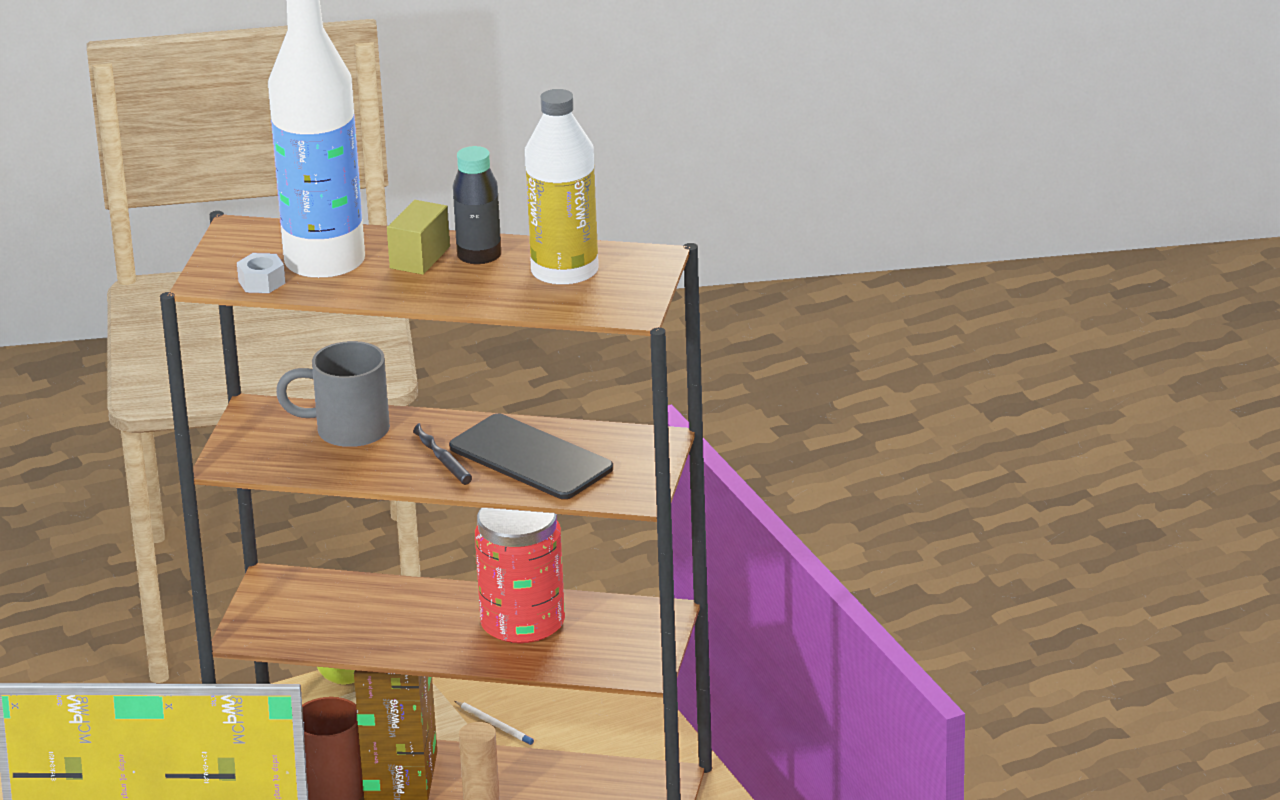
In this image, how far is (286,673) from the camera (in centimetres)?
579.3

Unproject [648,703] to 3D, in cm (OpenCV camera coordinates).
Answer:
(0.9, 31.8, 411.5)

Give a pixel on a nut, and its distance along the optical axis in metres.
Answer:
(261,273), 3.637 metres

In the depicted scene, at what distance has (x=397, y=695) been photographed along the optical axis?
389.7 cm

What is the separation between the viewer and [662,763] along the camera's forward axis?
4.012 m

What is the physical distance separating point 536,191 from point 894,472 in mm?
2676

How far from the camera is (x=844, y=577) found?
596.4 centimetres

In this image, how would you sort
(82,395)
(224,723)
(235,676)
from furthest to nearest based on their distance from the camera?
(82,395) > (235,676) > (224,723)

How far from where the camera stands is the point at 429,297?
3.630 metres

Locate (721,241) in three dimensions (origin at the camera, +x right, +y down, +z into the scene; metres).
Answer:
(0.139, -0.270, 6.705)

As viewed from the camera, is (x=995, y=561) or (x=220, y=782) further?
(x=995, y=561)

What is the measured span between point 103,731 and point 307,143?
0.653 m

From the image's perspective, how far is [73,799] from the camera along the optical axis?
388.2cm

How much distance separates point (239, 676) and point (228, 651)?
1.951 meters

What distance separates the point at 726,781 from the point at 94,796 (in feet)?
2.088

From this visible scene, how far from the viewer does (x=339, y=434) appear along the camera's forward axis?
3787 mm

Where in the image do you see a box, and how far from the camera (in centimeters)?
[396, 735], 392.3 centimeters

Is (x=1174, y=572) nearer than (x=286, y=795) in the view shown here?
No

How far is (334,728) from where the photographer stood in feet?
13.108
